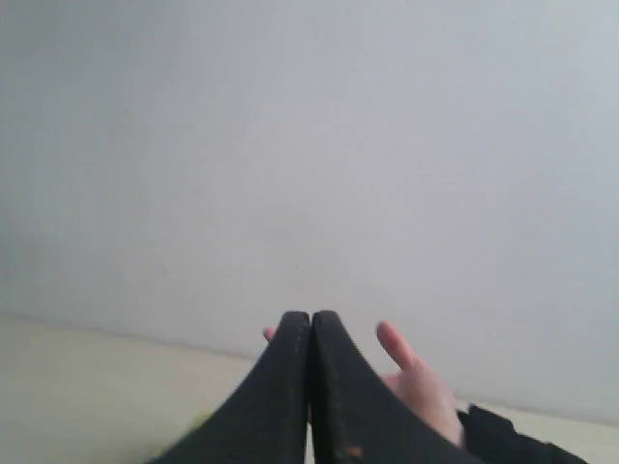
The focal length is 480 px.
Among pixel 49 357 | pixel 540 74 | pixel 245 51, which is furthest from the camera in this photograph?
pixel 49 357

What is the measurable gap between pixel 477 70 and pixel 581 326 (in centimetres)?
37.4

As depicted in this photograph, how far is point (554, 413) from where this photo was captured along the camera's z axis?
0.692 m

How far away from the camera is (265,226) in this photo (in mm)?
736

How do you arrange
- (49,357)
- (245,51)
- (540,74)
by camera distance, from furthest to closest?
1. (49,357)
2. (245,51)
3. (540,74)

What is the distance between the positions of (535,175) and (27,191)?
0.803m

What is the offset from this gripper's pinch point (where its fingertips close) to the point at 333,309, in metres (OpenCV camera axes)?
(0.038, 0.116, 0.622)

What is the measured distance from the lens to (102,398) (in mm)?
652

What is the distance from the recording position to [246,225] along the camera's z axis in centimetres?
74.5

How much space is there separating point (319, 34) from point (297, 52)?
39 millimetres

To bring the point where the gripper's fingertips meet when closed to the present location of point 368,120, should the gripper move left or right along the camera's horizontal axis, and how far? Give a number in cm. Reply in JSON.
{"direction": "right", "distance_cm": 8.3}

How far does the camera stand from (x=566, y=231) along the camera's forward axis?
0.631 m

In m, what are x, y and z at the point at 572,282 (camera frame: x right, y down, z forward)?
(0.354, 0.093, 0.645)

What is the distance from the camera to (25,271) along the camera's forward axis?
87.0 cm

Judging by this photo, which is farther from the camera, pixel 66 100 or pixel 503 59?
pixel 66 100

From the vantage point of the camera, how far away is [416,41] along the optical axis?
0.615 m

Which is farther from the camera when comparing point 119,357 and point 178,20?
point 119,357

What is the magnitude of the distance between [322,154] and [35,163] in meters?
0.495

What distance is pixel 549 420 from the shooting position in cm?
65.7

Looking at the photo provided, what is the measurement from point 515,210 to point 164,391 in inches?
21.34

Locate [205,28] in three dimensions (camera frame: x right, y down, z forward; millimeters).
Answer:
(-144, -262, 677)

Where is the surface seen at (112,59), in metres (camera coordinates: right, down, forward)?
(-0.294, -0.233, 0.725)

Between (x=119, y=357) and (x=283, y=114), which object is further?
(x=119, y=357)

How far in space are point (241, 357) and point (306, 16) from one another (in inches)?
20.67

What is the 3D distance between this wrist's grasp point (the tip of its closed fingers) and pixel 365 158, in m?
0.568

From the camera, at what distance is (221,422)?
0.231 ft

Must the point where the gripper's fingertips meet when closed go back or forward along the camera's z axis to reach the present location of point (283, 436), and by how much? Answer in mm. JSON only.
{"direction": "back", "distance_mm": 54}
